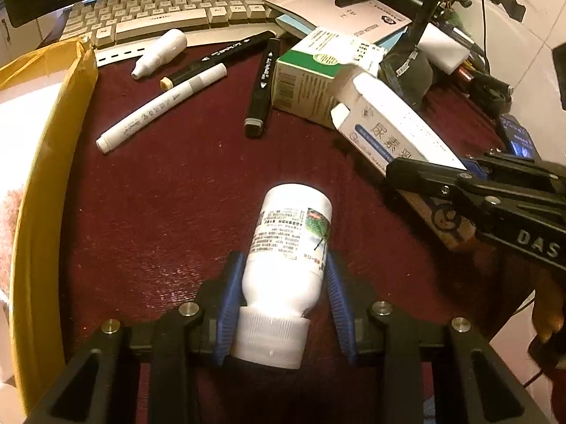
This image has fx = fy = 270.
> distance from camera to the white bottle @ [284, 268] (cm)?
around 9.9cm
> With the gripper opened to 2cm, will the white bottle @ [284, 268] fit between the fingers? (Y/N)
N
